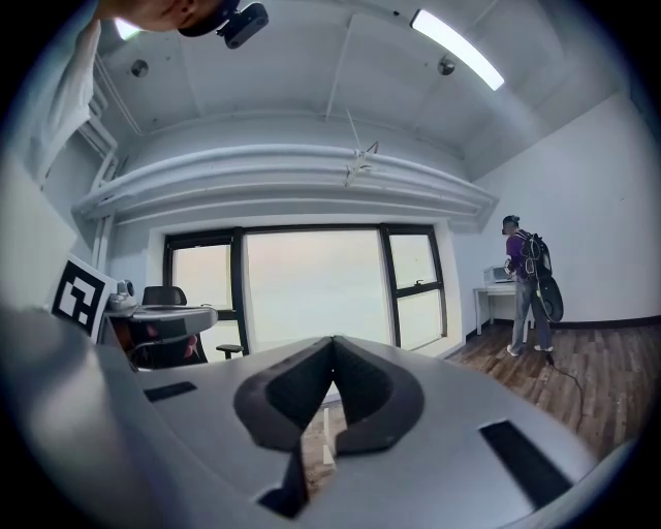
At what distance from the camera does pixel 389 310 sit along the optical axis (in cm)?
177.8

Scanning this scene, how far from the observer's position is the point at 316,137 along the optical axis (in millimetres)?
1510

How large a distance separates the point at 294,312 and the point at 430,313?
1.867 metres

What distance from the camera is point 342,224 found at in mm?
1830

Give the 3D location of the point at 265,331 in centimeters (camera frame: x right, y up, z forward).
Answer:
(-70.0, -75.1, 148.9)

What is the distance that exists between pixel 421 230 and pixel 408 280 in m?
0.770

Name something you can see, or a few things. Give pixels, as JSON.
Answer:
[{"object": "big window", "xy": [311, 290]}]

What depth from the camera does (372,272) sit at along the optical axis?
1.867 meters

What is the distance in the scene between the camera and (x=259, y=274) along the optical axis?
157.2 centimetres

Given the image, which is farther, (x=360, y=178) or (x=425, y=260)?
(x=425, y=260)

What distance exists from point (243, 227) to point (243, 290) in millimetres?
674

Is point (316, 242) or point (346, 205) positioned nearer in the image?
point (346, 205)

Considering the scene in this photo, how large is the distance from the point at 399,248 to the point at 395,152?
1290mm

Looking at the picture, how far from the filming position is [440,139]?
6.598ft

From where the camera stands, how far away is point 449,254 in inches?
74.18

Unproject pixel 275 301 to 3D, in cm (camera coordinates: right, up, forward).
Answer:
(-60.3, -43.5, 156.3)

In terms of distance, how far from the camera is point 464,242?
194.5cm

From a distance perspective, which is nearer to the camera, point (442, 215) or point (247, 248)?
point (247, 248)
